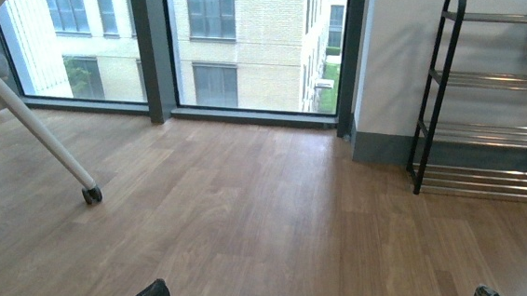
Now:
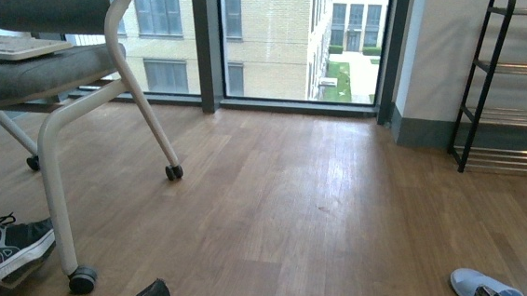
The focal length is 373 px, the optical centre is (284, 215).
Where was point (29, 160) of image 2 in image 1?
hidden
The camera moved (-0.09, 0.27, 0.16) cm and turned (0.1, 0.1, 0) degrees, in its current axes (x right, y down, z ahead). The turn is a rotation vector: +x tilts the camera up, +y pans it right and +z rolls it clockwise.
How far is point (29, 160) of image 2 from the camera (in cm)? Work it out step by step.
Match in image 1: hidden, so can't triangulate
Estimated depth ≈ 122.6 cm
